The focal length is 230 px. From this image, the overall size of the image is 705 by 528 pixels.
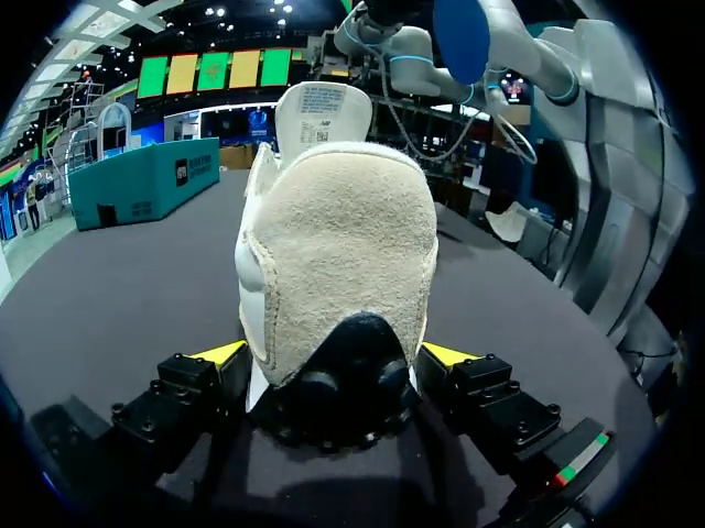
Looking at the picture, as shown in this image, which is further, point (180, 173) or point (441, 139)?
point (441, 139)

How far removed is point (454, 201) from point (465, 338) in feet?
10.056

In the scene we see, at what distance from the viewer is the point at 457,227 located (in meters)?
0.394

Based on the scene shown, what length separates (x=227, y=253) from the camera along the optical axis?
24.0 cm

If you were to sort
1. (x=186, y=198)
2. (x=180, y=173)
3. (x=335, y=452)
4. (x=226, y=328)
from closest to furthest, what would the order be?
(x=335, y=452) < (x=226, y=328) < (x=180, y=173) < (x=186, y=198)

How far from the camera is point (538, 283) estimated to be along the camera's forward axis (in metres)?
0.237

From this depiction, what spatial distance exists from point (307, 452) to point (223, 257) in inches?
8.27

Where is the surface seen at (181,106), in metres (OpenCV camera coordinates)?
(-3.307, -3.182, 3.004)

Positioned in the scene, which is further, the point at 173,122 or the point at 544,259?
the point at 173,122

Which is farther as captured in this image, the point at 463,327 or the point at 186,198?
the point at 186,198

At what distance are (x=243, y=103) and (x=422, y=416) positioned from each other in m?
5.131

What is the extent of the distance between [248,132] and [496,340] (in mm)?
5166

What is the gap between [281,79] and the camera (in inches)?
131.53

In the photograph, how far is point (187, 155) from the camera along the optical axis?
0.386 metres

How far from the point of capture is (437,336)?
160 millimetres

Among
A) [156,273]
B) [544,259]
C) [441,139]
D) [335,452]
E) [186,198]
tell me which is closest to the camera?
[335,452]

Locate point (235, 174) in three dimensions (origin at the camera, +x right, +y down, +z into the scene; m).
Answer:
(-0.395, -0.321, 0.731)

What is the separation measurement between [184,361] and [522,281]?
34.0 cm

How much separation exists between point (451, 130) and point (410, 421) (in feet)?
9.633

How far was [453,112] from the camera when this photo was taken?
6.834ft

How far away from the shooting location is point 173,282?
0.184m

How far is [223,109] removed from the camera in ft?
11.244

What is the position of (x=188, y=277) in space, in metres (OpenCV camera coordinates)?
(-0.154, 0.014, 0.193)
